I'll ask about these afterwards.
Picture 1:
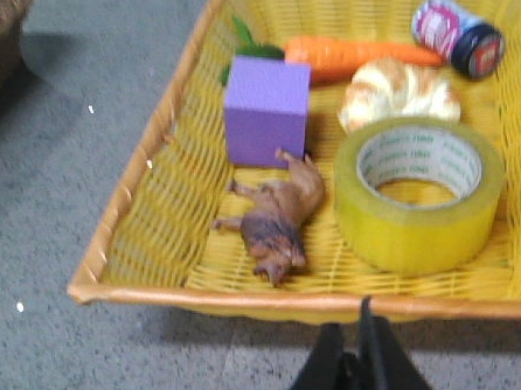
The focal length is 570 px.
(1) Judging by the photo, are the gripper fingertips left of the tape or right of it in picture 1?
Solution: left
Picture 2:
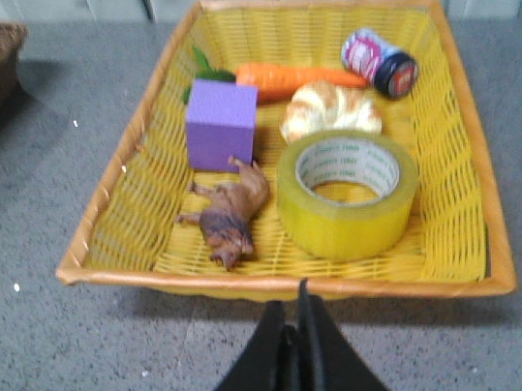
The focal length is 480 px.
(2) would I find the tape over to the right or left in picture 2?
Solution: right
